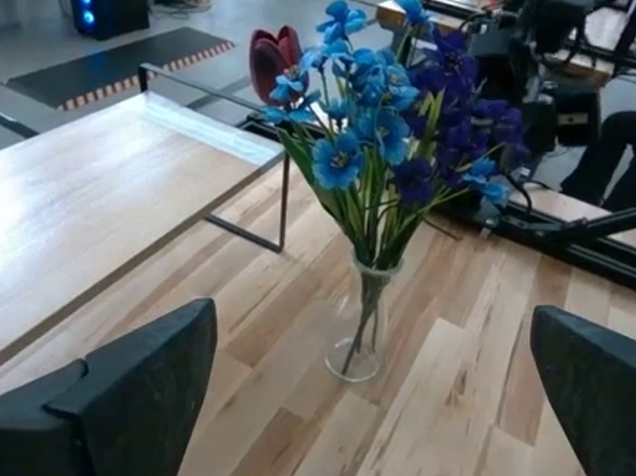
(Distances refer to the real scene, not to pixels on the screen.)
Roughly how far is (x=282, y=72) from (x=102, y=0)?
3.76 m

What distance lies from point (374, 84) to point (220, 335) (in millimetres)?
321

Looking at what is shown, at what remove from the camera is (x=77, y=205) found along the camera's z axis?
39.6 cm

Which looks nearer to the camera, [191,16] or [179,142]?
[179,142]

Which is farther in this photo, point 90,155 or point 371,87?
point 90,155

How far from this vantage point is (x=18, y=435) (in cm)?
5.0

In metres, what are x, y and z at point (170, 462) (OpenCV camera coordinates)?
(-0.026, 0.039, 0.084)

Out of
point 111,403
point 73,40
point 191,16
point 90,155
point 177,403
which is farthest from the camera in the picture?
point 191,16

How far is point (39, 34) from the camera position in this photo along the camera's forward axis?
3.44 m

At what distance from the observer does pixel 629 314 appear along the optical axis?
59.6 cm

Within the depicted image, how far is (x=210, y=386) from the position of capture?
1.482ft

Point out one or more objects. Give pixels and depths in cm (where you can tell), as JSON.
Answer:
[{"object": "clear glass vase", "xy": [360, 329]}, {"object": "dark red bud", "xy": [275, 61], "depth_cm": 29.4}]

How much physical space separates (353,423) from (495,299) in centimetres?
25.9

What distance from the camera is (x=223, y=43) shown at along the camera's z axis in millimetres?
3735

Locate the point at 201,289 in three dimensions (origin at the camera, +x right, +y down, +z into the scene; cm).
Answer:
(-13.1, 5.9, 54.6)

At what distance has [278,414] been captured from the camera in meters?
0.44

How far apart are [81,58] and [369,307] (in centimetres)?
345.5

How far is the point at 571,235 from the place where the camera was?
2.145 ft
